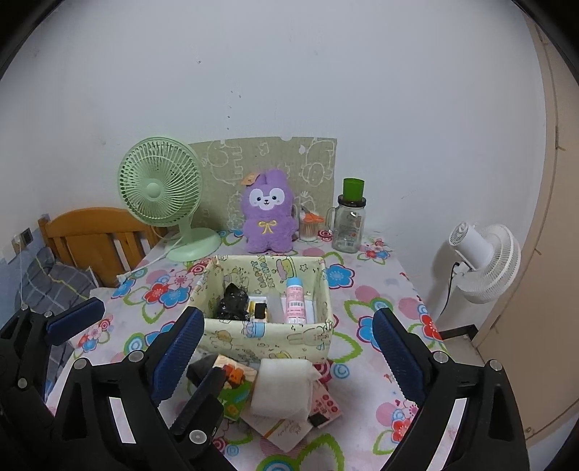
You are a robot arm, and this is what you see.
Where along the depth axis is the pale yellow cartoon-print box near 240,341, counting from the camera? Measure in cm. Approx. 26.1 cm
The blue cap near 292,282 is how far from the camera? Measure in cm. Approx. 37.7 cm
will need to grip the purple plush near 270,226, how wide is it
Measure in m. Approx. 0.124 m
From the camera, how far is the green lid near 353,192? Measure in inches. Approx. 19.9 in
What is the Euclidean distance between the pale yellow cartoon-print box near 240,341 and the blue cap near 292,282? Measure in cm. Approx. 14.7 cm
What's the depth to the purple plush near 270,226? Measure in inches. Approx. 21.7 in
